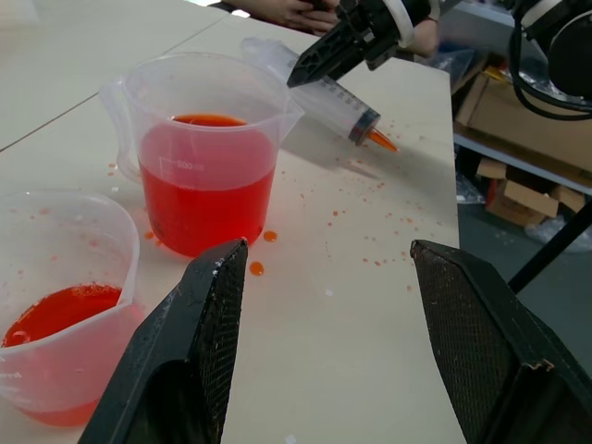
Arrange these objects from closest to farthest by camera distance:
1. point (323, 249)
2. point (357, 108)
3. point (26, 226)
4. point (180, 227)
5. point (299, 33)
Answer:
1. point (26, 226)
2. point (180, 227)
3. point (323, 249)
4. point (357, 108)
5. point (299, 33)

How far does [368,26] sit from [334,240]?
185 mm

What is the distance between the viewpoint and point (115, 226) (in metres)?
0.170

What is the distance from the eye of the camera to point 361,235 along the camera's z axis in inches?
11.70

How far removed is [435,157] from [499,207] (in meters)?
1.133

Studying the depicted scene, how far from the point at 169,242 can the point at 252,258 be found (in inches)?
2.27

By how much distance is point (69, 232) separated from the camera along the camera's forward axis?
177 millimetres

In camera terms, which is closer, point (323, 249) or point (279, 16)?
point (323, 249)

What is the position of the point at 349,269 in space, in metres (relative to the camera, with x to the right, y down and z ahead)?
(0.040, 0.033, 0.270)

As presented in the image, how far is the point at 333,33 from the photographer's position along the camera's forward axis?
0.314m

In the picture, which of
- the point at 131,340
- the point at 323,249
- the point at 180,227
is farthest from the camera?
the point at 323,249

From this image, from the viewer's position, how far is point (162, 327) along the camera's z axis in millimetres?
64

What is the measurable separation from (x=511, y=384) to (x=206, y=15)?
66.9 cm

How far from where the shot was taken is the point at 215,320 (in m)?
0.071

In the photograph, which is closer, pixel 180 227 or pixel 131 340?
pixel 131 340

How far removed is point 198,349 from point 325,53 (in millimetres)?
314

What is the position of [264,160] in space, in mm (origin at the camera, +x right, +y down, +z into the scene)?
(-19, -39, 222)

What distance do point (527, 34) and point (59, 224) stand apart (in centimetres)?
38.9

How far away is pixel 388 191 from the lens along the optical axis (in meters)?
0.345

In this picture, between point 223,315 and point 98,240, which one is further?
point 98,240

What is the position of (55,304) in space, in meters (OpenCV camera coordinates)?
(-0.127, 0.042, 0.191)

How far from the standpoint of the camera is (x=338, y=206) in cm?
31.7

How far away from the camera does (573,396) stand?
54 millimetres
